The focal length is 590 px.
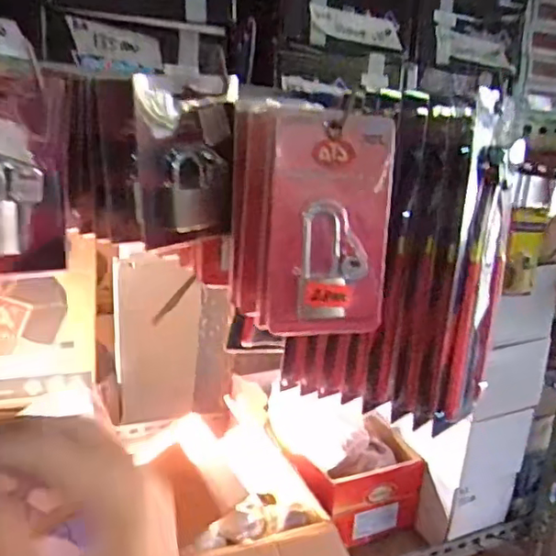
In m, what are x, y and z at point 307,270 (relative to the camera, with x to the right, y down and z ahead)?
(0.019, -0.005, 0.378)

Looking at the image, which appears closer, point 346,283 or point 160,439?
point 346,283

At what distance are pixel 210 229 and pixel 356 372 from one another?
7.88 inches

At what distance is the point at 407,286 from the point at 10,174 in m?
0.30

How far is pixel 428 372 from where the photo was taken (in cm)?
47.3

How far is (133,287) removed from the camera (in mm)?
1525

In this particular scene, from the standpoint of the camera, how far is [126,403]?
4.925 ft

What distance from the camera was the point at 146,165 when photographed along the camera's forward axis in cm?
37.2

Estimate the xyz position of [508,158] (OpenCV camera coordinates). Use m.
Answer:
(0.172, -0.089, 0.438)

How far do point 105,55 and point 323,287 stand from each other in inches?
10.52

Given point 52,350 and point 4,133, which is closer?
point 4,133

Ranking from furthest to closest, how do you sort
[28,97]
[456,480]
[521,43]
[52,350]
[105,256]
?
[105,256], [52,350], [456,480], [521,43], [28,97]

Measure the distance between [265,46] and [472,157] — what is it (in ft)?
0.69

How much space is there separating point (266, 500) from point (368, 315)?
460 mm

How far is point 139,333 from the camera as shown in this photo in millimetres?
1476

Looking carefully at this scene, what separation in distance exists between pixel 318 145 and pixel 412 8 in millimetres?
295

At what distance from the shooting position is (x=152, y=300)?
1430 millimetres

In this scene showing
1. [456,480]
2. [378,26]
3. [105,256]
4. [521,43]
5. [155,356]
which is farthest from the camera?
[105,256]

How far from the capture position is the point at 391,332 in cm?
49.2

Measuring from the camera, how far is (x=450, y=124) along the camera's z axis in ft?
1.45

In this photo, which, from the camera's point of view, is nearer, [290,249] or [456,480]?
[290,249]

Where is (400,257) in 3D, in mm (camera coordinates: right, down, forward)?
(101, -17, 483)

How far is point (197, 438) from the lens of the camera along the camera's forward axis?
0.81 m
